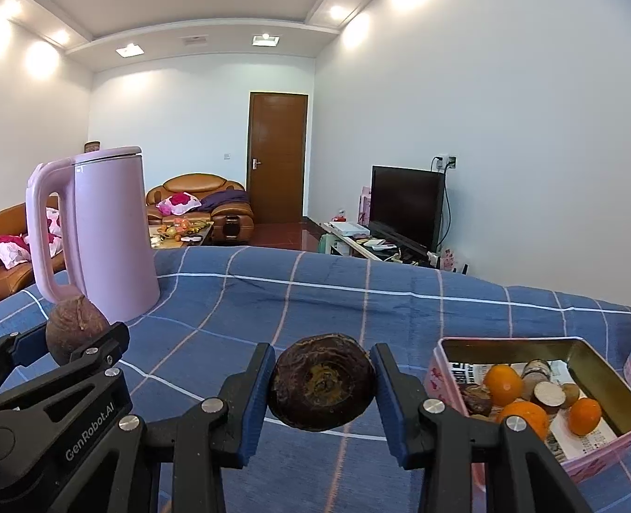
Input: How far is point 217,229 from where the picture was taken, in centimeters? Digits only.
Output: 309.8
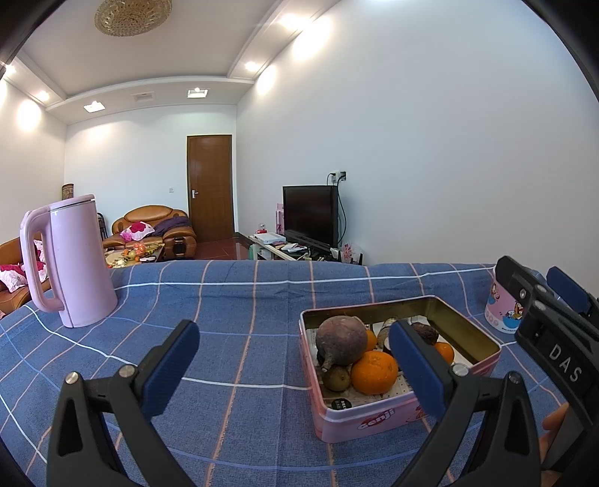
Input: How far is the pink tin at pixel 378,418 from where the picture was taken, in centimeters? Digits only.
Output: 13.2
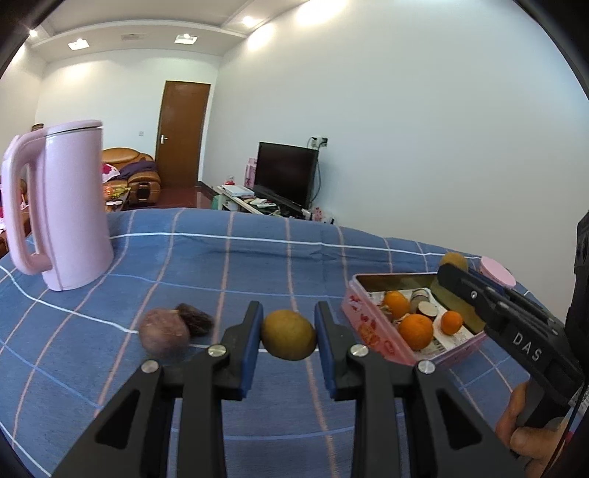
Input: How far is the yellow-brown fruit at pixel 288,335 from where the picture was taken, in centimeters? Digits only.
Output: 9.9
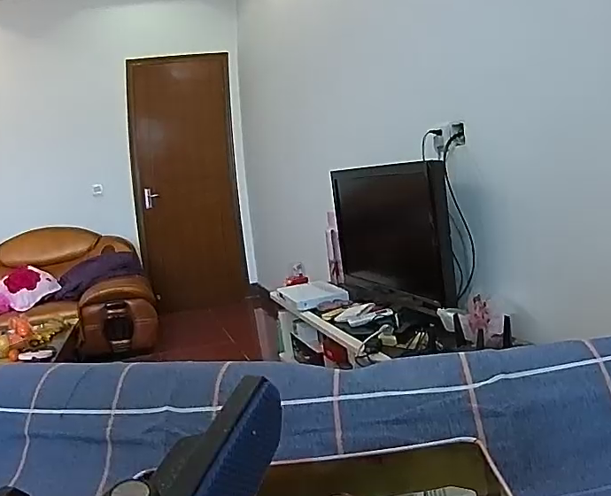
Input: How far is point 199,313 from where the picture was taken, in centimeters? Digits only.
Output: 424.2
